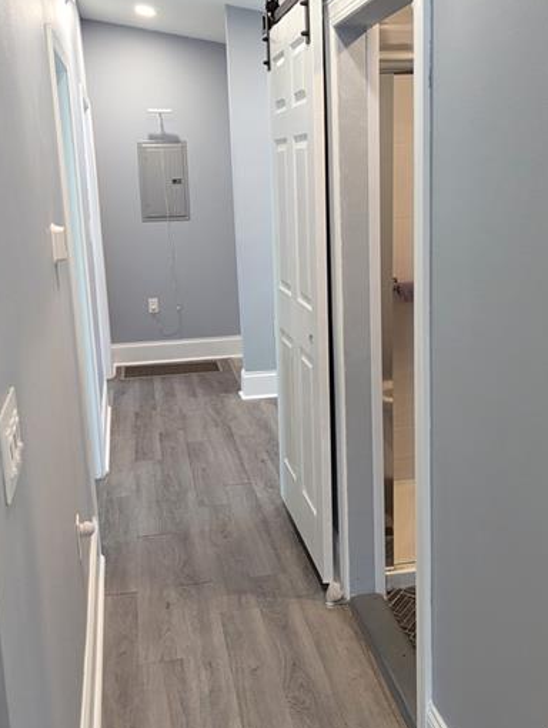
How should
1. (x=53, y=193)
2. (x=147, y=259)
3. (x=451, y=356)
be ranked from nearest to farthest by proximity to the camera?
1. (x=451, y=356)
2. (x=53, y=193)
3. (x=147, y=259)

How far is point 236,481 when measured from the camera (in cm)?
369

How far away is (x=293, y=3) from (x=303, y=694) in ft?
7.40

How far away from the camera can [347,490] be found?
2488 millimetres

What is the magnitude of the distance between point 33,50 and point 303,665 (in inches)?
79.4

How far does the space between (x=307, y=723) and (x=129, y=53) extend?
494 cm

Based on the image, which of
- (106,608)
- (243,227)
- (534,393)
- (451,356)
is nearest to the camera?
(534,393)

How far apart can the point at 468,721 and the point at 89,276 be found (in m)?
3.19

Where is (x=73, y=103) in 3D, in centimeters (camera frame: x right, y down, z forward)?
(-100, -131, 351)

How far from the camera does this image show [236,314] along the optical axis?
19.8ft

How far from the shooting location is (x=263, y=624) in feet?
8.35

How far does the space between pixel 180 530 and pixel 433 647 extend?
64.1 inches

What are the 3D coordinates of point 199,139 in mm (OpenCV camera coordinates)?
(-608, -1826, 5688)

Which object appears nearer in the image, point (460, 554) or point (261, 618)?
point (460, 554)

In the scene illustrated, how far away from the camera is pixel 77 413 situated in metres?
2.54

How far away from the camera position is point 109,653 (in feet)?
7.93

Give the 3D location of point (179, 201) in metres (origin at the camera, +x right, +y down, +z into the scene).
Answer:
(-0.77, -1.32, 5.73)

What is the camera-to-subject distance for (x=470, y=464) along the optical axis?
1.51 metres

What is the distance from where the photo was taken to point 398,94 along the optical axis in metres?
2.72

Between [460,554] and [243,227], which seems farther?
[243,227]

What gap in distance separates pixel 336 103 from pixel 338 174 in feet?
0.72

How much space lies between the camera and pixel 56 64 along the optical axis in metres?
2.71

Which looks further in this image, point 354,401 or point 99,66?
point 99,66
